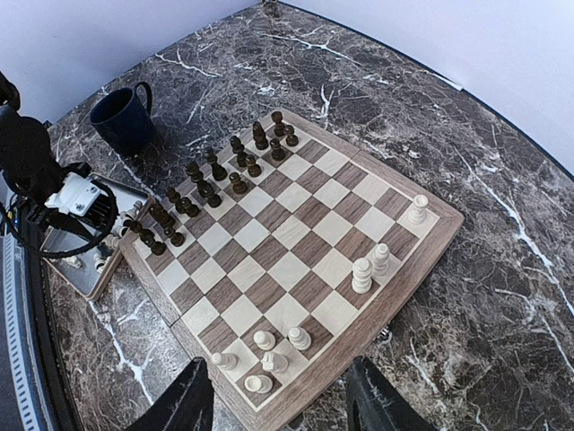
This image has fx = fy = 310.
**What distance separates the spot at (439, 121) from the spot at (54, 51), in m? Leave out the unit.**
0.853

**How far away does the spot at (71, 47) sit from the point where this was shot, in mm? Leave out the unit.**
572

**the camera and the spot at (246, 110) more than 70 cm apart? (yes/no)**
no

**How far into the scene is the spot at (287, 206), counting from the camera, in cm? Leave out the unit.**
32.8

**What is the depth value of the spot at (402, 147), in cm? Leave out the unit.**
37.0

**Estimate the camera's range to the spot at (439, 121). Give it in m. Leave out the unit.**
0.381

